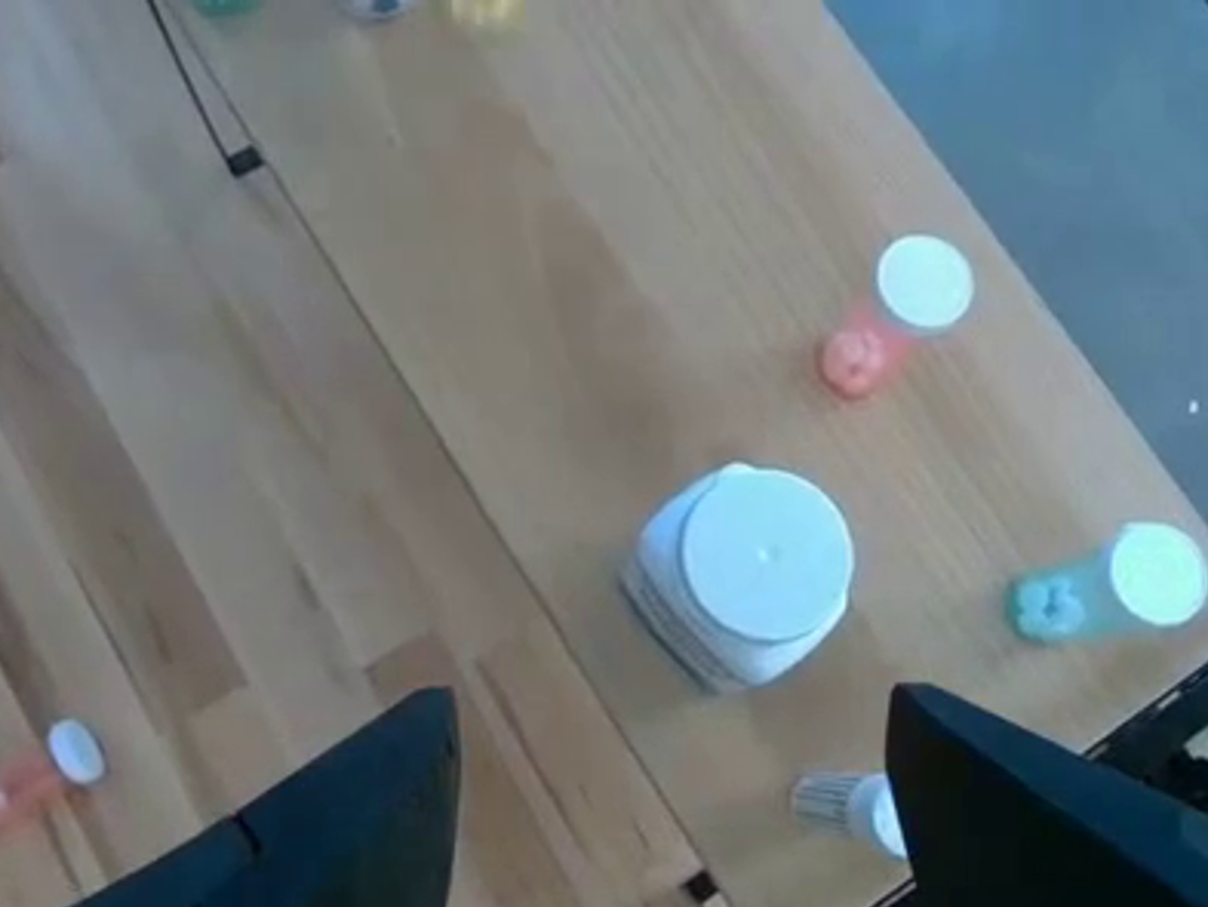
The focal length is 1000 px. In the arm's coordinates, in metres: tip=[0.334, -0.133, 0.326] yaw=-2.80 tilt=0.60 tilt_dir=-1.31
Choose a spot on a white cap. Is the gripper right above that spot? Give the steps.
White cap: pixel (926, 284)
Going straight down, the gripper lands at: (580, 782)
Gap right in the image ≈ 0.084 m
Gap up in the image ≈ 0.125 m
Image right, in the arm's axes = (cos(yaw), sin(yaw)) = (cos(-2.80), sin(-2.80)) = (-0.942, -0.335)
Image up, in the arm's axes = (-sin(yaw), cos(yaw)) = (0.335, -0.942)
Move = gap right · image right + gap up · image up = 0.084 · (-0.942, -0.335) + 0.125 · (0.335, -0.942) = (-0.037, -0.146) m
Goal = tip + move = (0.334, -0.133) + (-0.037, -0.146) = (0.297, -0.279) m
Length of the move = √((-0.037)² + (-0.146)²) = 0.151 m
Lined up (within 0.02 m)? 0.151 ≥ 0.02, so no
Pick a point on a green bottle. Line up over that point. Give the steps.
Green bottle: pixel (1117, 585)
Going straight down, the gripper lands at: (580, 782)
Gap right in the image ≈ 0.128 m
Gap up in the image ≈ 0.045 m
Image right, in the arm's axes = (cos(yaw), sin(yaw)) = (cos(-2.80), sin(-2.80)) = (-0.942, -0.335)
Image up, in the arm's axes = (-sin(yaw), cos(yaw)) = (0.335, -0.942)
Move = gap right · image right + gap up · image up = 0.128 · (-0.942, -0.335) + 0.045 · (0.335, -0.942) = (-0.106, -0.085) m
Goal = tip + move = (0.334, -0.133) + (-0.106, -0.085) = (0.228, -0.218) m
Length of the move = √((-0.106)² + (-0.085)²) = 0.136 m
Lined up before the move (within 0.02 m)? 0.136 ≥ 0.02, so no
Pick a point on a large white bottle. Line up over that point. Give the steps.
Large white bottle: pixel (745, 576)
Going straight down, the gripper lands at: (580, 782)
Gap right in the image ≈ 0.028 m
Gap up in the image ≈ 0.040 m
Image right, in the arm's axes = (cos(yaw), sin(yaw)) = (cos(-2.80), sin(-2.80)) = (-0.942, -0.335)
Image up, in the arm's axes = (-sin(yaw), cos(yaw)) = (0.335, -0.942)
Move = gap right · image right + gap up · image up = 0.028 · (-0.942, -0.335) + 0.040 · (0.335, -0.942) = (-0.013, -0.047) m
Goal = tip + move = (0.334, -0.133) + (-0.013, -0.047) = (0.321, -0.180) m
Length of the move = √((-0.013)² + (-0.047)²) = 0.049 m
Lined up before the move (within 0.02 m)? 0.049 ≥ 0.02, so no
